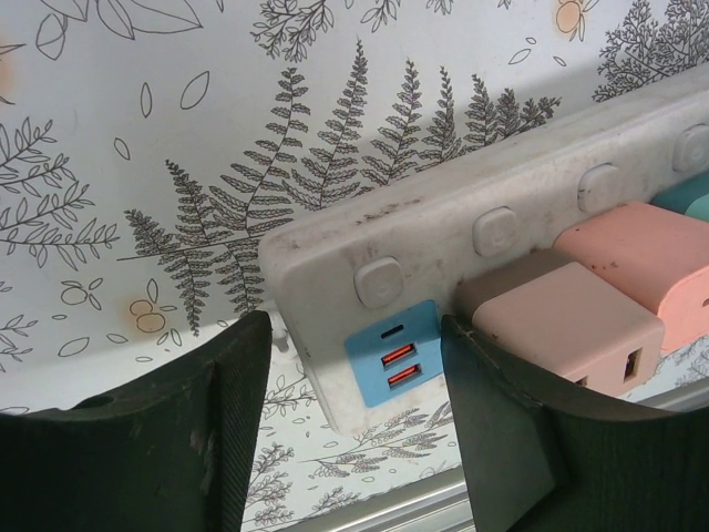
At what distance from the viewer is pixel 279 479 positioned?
0.198 metres

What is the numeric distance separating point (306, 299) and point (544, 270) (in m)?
0.076

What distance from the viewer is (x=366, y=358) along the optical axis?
0.469ft

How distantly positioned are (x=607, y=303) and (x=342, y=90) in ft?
0.330

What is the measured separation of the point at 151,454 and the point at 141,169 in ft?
0.293

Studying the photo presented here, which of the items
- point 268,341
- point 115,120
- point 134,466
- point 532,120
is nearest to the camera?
point 134,466

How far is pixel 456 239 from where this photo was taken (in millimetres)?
136

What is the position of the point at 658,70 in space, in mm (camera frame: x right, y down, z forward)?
(125, -79, 174)

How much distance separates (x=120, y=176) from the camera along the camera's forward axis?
125mm

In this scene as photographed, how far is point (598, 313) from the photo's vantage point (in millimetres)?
119

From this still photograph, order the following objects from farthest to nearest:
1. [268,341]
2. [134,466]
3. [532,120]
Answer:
[532,120] → [268,341] → [134,466]

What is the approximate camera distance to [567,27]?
0.500 feet

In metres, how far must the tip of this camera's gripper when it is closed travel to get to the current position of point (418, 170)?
0.059

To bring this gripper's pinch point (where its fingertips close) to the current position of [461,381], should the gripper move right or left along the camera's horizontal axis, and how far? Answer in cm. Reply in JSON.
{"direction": "right", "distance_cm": 2.9}

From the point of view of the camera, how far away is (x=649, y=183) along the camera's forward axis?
15.4 cm

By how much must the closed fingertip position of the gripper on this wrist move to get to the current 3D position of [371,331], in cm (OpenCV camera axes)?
(0.6, 0.2, -1.0)

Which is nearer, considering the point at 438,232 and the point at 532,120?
the point at 438,232

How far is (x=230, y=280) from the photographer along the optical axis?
0.492 ft

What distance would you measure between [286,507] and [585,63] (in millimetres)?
230

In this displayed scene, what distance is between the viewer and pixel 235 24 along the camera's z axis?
11.9cm

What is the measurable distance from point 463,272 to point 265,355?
0.229 feet

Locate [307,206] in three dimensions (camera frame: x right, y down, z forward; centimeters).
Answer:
(-1.5, -2.0, 14.8)

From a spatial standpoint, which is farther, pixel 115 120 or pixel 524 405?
pixel 115 120

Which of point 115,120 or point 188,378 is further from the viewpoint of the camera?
point 115,120

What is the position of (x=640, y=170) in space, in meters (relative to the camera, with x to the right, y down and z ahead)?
(0.102, -0.034, 0.151)

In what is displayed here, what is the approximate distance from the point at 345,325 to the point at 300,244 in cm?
2.9

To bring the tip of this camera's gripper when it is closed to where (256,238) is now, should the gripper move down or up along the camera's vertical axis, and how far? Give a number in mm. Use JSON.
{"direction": "up", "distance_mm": 28}
